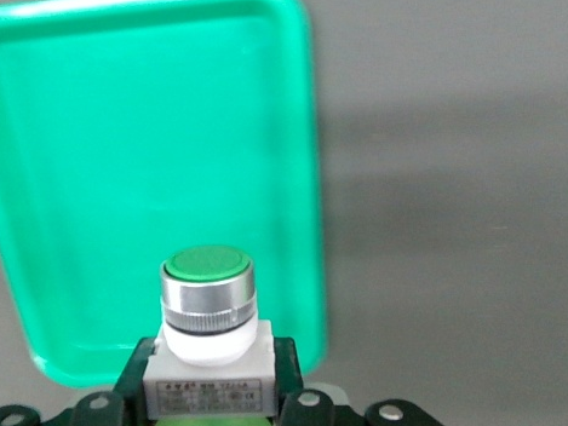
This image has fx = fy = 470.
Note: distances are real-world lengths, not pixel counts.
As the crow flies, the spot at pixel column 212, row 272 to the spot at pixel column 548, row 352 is 43.6 centimeters.
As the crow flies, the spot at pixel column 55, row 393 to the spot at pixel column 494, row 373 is 44.0 centimeters.
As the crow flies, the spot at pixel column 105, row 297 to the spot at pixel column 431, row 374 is 31.9 centimeters.
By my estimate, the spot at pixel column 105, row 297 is 42.5 centimeters from the camera.
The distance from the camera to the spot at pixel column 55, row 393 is 47.0 centimeters.
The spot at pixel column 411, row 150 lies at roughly 38.1 centimeters from the camera.
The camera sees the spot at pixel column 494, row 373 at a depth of 46.5 centimeters.
